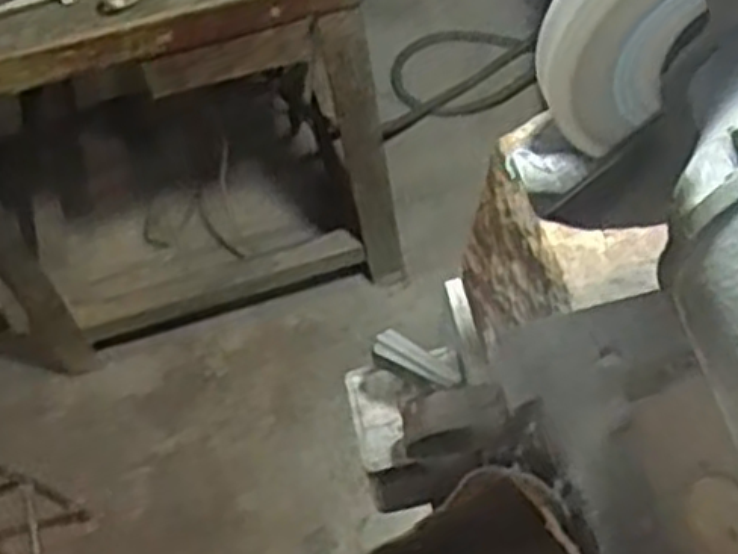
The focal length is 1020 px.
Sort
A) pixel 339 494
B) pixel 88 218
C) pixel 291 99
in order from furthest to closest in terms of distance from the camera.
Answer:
pixel 88 218 → pixel 291 99 → pixel 339 494

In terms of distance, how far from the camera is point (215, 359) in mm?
1555

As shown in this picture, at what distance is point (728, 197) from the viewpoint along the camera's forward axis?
0.40 m

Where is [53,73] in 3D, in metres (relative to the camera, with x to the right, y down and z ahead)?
(-0.323, -0.209, 1.052)

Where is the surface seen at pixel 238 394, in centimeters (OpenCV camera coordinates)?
(-19.7, 17.6, 153.5)

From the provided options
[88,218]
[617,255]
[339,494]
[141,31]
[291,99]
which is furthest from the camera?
[88,218]

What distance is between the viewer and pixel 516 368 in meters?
0.66

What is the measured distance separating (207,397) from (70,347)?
0.22 meters

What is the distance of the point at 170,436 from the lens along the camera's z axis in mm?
1507

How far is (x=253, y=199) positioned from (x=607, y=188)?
1.17 metres

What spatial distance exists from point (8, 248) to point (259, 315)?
38.4 centimetres

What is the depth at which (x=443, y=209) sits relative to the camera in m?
1.65

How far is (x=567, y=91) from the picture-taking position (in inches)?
19.63

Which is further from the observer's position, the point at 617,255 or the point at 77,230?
the point at 77,230

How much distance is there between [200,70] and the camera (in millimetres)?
1114

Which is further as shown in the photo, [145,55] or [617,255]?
[145,55]

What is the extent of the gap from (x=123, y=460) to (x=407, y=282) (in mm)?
497

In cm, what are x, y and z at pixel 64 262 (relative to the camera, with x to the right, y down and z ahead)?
(-48.1, -2.3, 161.9)

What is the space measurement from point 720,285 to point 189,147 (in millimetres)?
1540

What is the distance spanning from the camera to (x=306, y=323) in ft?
5.12

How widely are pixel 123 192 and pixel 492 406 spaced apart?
1337mm

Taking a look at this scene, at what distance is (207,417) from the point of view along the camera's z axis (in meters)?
1.52

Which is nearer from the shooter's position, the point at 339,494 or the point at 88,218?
the point at 339,494
